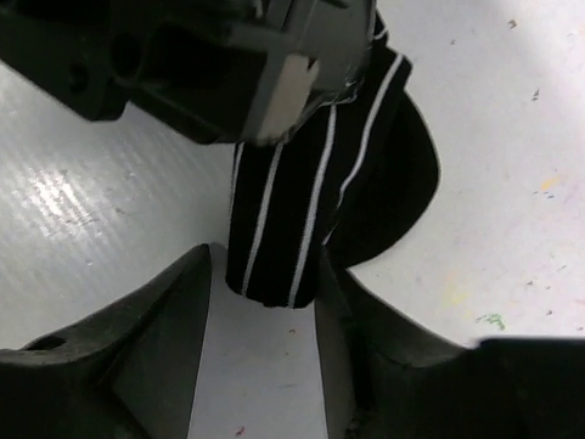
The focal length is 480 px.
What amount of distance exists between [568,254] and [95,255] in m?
0.161

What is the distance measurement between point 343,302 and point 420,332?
18 mm

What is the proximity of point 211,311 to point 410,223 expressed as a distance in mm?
72

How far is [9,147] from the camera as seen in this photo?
0.141 meters

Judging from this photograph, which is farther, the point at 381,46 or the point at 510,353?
the point at 381,46

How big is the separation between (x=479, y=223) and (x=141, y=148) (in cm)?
11.5

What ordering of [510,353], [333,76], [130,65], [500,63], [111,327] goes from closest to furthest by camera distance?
1. [510,353]
2. [130,65]
3. [111,327]
4. [333,76]
5. [500,63]

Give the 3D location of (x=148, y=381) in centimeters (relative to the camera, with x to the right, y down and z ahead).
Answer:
(-2.4, 2.7, 8.0)

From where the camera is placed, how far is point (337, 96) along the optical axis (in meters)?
0.126

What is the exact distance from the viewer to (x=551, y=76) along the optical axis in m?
0.167

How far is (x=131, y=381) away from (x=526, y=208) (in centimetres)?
14.6

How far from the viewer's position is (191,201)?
5.94 inches

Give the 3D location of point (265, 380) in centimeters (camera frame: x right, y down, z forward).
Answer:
(-0.9, 5.2, 15.8)

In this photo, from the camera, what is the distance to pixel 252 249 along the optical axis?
0.141 m

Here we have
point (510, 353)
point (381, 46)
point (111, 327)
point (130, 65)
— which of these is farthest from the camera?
point (381, 46)

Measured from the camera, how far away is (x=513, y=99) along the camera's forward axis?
16.6cm

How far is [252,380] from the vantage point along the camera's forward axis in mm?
157

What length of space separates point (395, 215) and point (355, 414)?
100 mm

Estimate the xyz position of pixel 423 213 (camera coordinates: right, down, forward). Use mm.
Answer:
(44, -2, 163)

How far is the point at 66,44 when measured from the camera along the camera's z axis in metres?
0.061

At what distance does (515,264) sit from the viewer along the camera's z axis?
169 mm

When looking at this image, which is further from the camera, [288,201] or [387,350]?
[288,201]

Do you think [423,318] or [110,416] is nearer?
[110,416]
